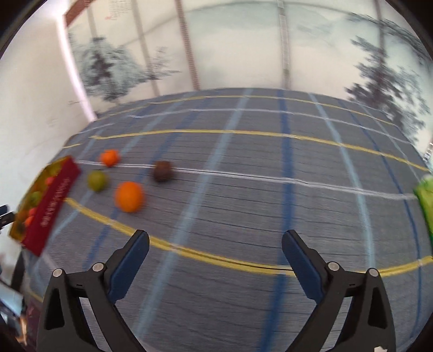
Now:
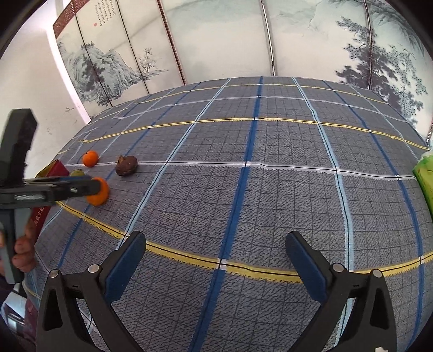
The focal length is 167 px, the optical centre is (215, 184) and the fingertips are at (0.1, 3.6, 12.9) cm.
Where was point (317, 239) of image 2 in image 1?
[349, 246]
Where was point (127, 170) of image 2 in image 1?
[165, 176]
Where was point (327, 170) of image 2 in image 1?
[353, 190]
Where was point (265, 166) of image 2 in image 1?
[304, 183]
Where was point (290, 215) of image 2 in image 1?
[329, 227]
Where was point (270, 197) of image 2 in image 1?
[312, 212]
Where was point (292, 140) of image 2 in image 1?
[322, 160]
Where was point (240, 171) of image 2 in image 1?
[283, 186]
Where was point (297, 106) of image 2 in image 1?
[319, 126]
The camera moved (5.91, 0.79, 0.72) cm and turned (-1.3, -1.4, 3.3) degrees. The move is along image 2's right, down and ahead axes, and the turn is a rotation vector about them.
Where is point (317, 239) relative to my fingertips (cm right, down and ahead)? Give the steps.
Same point in image 1: (349, 246)
Lens distortion: too large to triangulate
Depth ≈ 11.0 cm
Right of the camera ≈ 8.1 cm
Down from the camera ≈ 4.4 cm
Offset = (right, down, depth) - fingertips = (8.1, 4.4, 11.0) - (0.1, 3.6, 12.9) = (8.0, 0.8, -1.9) cm
Is that point where the fingertips would close? no
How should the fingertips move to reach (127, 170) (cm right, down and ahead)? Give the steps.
Same point in image 1: (165, 176)
Lens distortion: too large to triangulate
Depth ≈ 20.7 cm
Right of the camera ≈ -12.2 cm
Down from the camera ≈ -1.9 cm
Offset = (right, down, depth) - fingertips = (-12.2, -1.9, 20.7) - (0.1, 3.6, 12.9) = (-12.3, -5.5, 7.8) cm
Is that point where the fingertips would close? no
